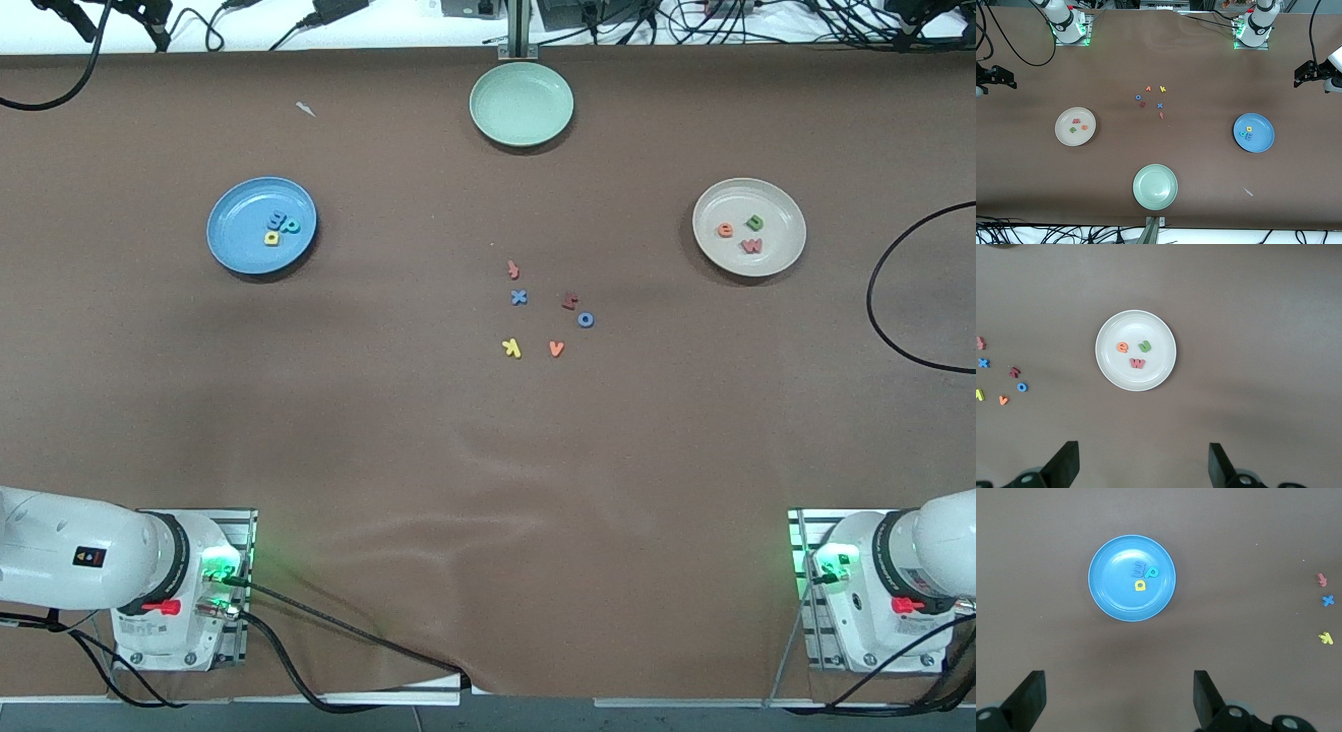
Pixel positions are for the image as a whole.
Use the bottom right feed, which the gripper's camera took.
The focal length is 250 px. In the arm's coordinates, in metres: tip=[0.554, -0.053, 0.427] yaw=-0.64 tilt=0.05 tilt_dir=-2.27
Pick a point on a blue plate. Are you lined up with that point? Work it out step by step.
Blue plate: at (1115, 595)
Going straight down, the gripper lands at: (1132, 582)
Gap right in the image ~ -0.041 m
Gap up in the image ~ -0.029 m
Image right, in the arm's axes = (cos(yaw), sin(yaw)) = (cos(-0.64), sin(-0.64)) = (0.802, -0.597)
Image up, in the arm's axes = (-sin(yaw), cos(yaw)) = (0.597, 0.802)
Move = gap right * image right + gap up * image up = -0.041 * (0.802, -0.597) + (-0.029) * (0.597, 0.802) = (-0.050, 0.001) m
New position = tip + move = (0.554, -0.053) + (-0.050, 0.001) = (0.504, -0.052) m
Distance to move = sqrt((-0.050)**2 + 0.001**2) = 0.050 m
Lined up (within 0.02 m)? 0.050 >= 0.02, so no
